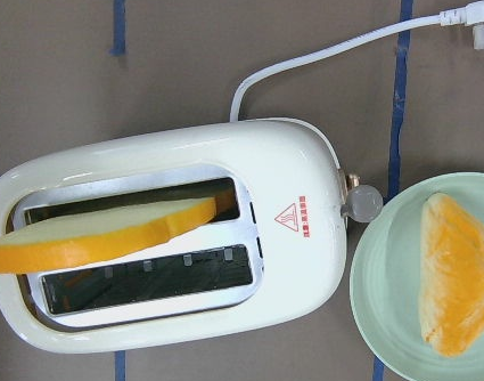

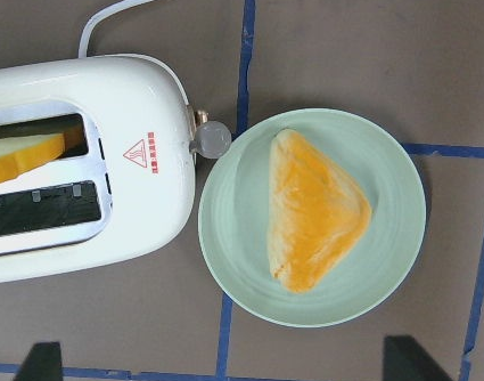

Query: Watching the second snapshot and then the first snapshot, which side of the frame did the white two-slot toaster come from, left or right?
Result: left
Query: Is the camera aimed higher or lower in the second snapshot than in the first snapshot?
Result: lower
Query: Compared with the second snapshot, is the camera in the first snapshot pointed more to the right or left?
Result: left
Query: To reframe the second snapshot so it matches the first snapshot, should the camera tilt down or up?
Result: up
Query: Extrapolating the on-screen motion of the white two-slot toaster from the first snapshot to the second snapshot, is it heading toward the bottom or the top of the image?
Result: the top
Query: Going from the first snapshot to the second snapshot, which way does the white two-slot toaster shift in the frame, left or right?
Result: left
